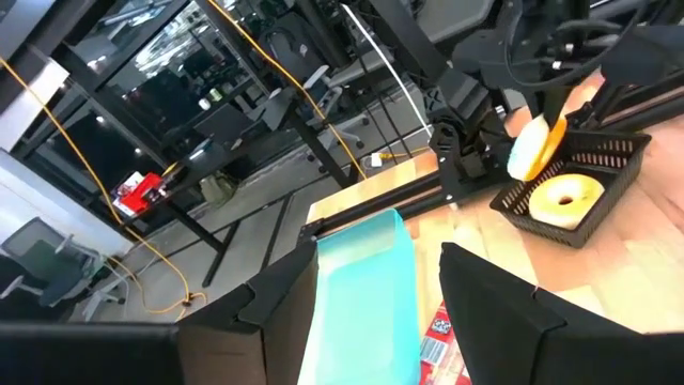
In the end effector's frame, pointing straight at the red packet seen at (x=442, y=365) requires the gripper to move down.
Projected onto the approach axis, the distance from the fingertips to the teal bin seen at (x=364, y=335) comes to 0.290 m.
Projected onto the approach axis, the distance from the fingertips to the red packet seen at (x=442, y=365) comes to 0.195 m.
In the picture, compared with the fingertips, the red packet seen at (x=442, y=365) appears lower.
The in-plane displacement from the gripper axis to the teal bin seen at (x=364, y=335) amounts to 0.016 m to the right and 0.291 m down.
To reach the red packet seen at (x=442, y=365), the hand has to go right.
